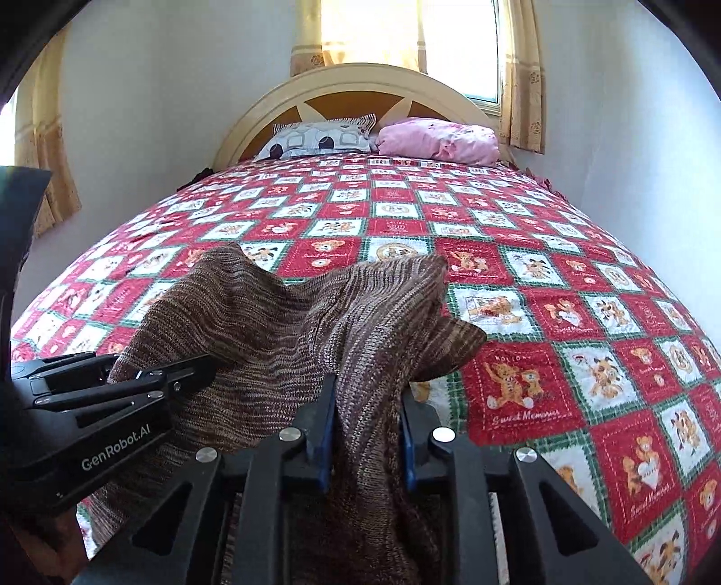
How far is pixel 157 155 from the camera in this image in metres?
1.363

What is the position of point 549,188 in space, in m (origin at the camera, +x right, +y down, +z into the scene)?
(1.148, -0.740, 1.295)

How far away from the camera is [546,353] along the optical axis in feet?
0.660

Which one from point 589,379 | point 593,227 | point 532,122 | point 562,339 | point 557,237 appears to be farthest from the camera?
point 532,122

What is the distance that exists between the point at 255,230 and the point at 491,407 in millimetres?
413

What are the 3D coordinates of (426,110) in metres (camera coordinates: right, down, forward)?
(0.359, -1.128, 1.239)

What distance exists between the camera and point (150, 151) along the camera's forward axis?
1286 millimetres

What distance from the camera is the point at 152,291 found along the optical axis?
290 millimetres

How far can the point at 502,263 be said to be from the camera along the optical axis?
33.0 centimetres

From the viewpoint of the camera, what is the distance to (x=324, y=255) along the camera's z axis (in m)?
0.337

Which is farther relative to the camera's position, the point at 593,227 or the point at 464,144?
the point at 464,144

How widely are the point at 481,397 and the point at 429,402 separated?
0.038 meters

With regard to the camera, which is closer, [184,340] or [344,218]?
[184,340]

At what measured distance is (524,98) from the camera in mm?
1047

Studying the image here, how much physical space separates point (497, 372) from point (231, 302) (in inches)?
7.85

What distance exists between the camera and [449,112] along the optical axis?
1.220m

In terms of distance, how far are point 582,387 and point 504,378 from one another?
75mm
